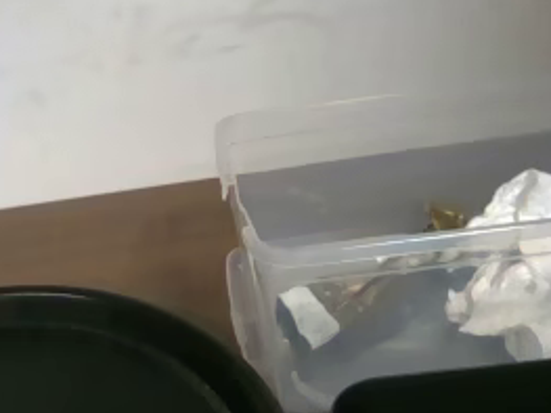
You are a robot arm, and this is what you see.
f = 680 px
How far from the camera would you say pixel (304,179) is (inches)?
18
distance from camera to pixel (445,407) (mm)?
310
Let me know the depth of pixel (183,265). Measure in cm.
49
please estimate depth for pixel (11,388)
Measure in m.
0.36
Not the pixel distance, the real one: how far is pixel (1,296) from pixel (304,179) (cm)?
22
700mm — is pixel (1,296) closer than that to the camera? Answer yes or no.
yes
